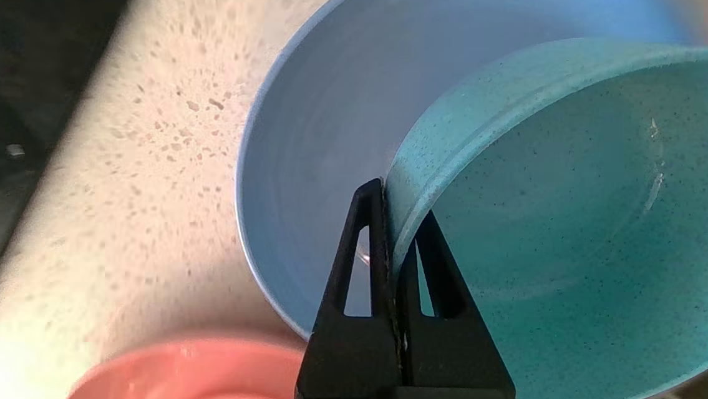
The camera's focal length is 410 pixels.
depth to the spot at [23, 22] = 13.8 cm.
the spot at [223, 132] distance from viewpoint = 16.4 cm.
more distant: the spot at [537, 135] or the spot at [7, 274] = The spot at [7, 274].
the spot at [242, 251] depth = 18.7 cm.
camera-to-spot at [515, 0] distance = 15.9 cm.
